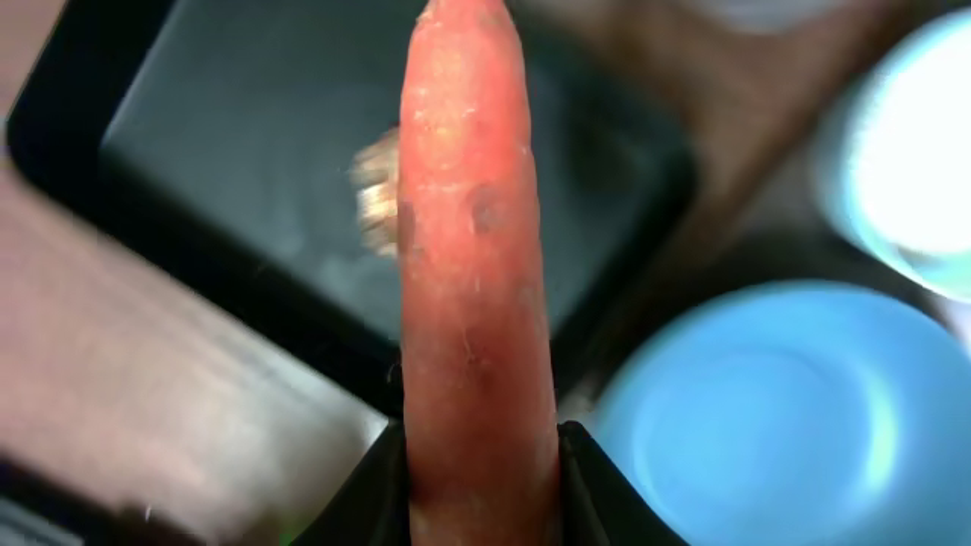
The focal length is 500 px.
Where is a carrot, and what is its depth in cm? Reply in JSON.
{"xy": [480, 404], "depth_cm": 7.6}
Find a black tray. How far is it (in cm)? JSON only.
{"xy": [204, 105], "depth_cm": 24.9}
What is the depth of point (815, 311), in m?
0.239
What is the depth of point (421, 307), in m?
0.080
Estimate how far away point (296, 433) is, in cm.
28.0
